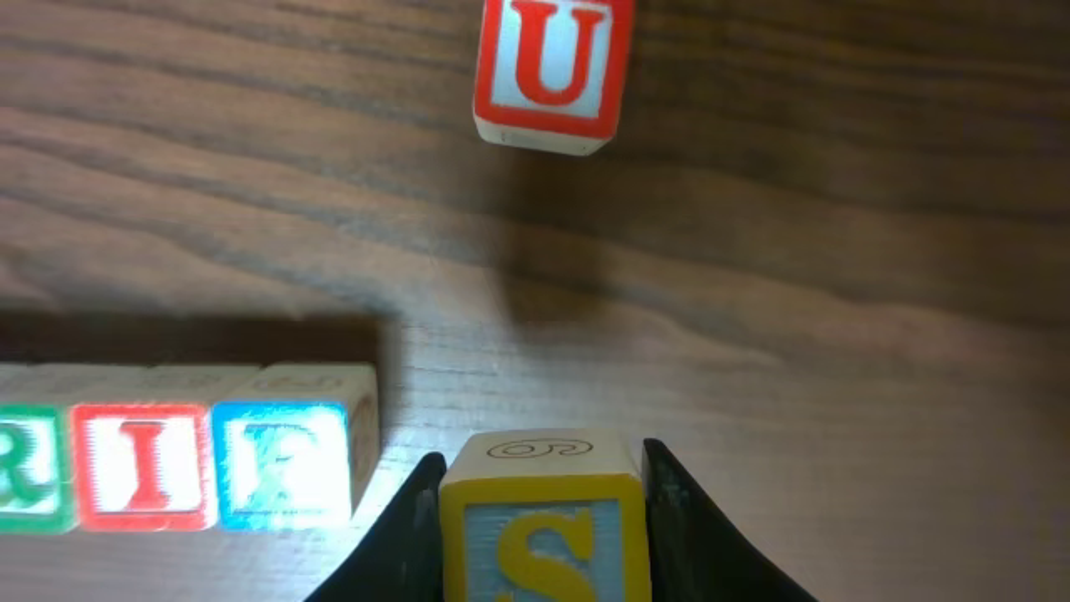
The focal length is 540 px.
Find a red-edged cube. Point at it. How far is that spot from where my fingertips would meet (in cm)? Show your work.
Where the fingertips would meet: at (528, 497), depth ≈ 9.5 cm
Red-edged cube: at (142, 448), depth ≈ 11.9 cm
Ahead = object depth − fingertip depth = 11.9 − 9.5 = 2.4 cm
Right of the fingertips ≈ -8.5 cm
Down from the fingertips ≈ -0.2 cm
Total distance = √(ahead² + right² + down²) = √(2.4² + (-8.5)² + (-0.2)²) = 8.8 cm
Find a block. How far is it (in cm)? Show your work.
Location: (540, 494)
Edge pixels: (440, 515), (644, 515)
Span in the image = 644 − 440 = 204 px
Actual span ≈ 2.9 cm
Depth = focal length × actual span ÷ span in the image = 540 × 2.9 ÷ 204 = 7.7 cm
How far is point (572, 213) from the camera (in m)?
0.146
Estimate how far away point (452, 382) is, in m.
0.151
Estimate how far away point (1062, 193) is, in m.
0.151
